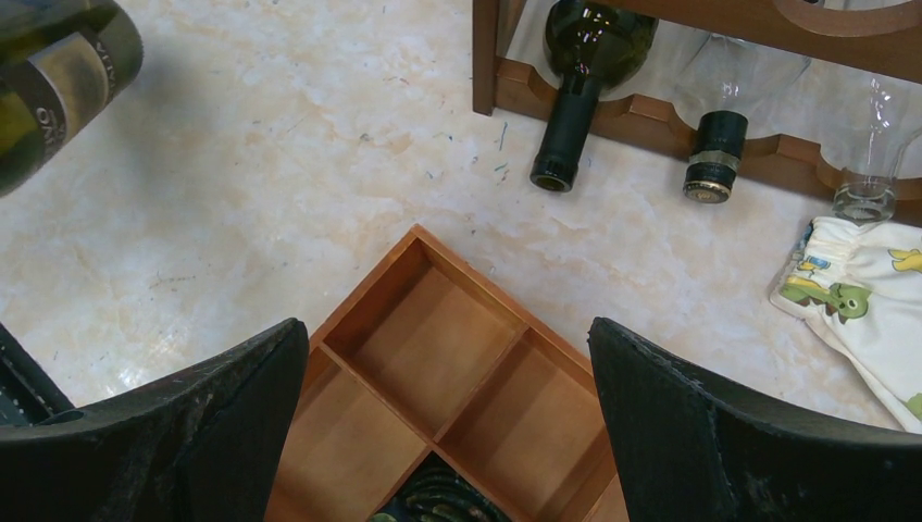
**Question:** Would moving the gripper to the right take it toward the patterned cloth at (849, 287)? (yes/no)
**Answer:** yes

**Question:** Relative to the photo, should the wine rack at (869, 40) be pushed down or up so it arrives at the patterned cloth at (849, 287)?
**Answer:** down

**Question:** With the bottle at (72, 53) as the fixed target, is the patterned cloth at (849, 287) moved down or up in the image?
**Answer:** up

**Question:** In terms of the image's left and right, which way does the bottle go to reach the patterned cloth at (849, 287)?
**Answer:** right

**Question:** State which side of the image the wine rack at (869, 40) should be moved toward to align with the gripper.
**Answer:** left

